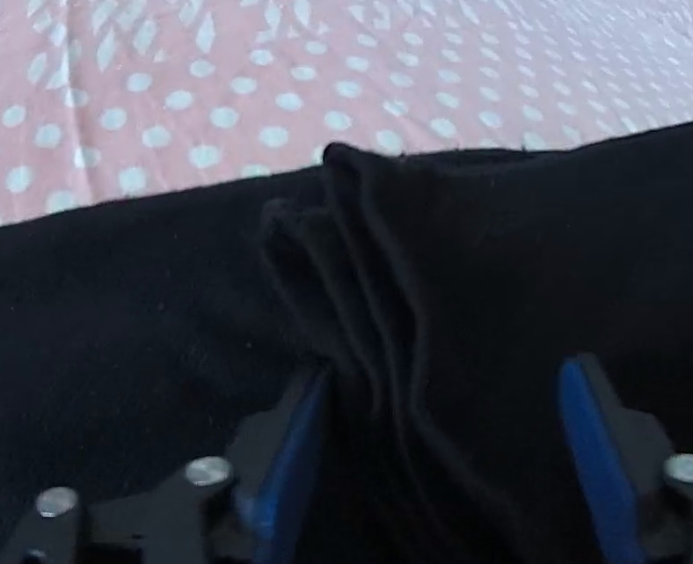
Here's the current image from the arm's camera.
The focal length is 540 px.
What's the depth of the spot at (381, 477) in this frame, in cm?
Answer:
11.5
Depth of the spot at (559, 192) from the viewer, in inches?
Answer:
5.8
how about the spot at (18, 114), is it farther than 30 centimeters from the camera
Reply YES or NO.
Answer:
NO
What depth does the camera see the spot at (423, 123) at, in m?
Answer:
0.198
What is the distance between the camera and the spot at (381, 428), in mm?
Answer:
118
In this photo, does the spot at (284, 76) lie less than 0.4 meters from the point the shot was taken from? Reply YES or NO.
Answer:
YES
